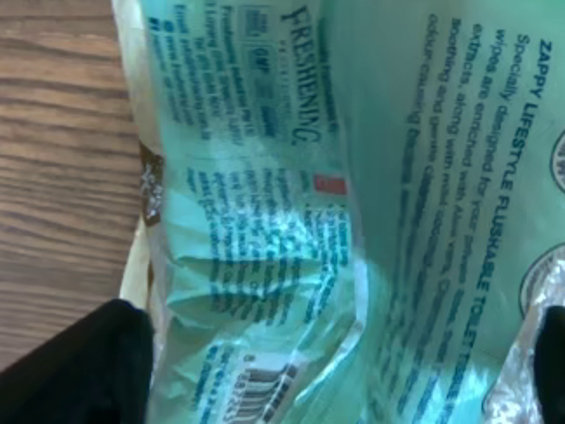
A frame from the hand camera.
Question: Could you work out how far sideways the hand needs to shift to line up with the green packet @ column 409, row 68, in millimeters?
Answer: Right: 11 millimeters

